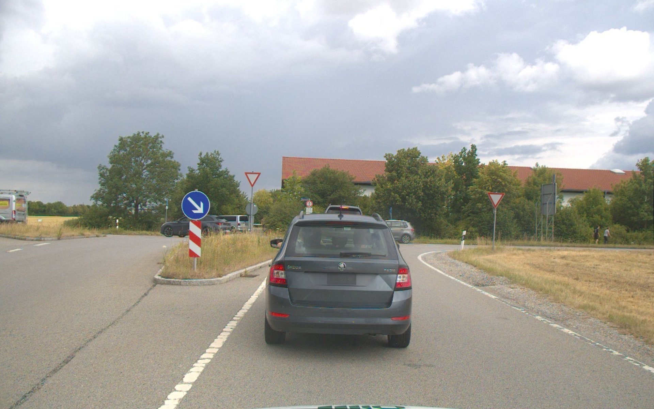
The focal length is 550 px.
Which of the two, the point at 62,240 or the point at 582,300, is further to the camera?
the point at 62,240

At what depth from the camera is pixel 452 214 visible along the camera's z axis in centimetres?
5742

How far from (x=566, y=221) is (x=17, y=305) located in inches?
1991

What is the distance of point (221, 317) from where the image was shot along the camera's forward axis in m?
7.74

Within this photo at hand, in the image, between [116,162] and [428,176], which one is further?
[428,176]

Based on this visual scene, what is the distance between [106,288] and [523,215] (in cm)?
4662

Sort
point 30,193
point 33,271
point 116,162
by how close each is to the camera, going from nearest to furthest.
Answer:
point 33,271 < point 30,193 < point 116,162

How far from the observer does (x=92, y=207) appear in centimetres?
4821

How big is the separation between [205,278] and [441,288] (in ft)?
16.4

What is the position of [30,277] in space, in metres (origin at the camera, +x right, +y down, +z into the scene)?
(-6.43, 1.55, 11.72)

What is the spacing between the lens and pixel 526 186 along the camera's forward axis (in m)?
56.4

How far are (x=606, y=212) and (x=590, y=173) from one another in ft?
92.8

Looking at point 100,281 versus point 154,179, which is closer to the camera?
point 100,281

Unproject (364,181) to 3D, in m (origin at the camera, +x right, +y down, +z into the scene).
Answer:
(3.92, -2.22, 66.56)

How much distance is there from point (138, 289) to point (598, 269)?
50.5ft

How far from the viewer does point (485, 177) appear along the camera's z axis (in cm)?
5185

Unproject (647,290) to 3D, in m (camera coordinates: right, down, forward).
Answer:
(7.58, 2.05, 13.21)

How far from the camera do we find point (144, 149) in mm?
47188

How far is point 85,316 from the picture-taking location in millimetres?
7654

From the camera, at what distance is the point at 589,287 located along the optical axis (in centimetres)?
1377

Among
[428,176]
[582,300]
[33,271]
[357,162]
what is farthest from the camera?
[357,162]

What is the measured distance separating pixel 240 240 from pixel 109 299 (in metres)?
12.0

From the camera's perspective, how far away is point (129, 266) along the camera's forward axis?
1429cm
